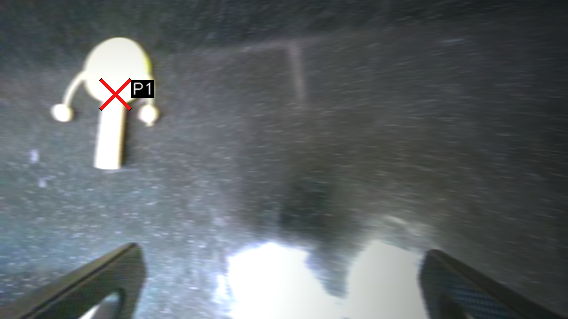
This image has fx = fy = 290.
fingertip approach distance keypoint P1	14.1 centimetres
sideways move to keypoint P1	13.0 centimetres left
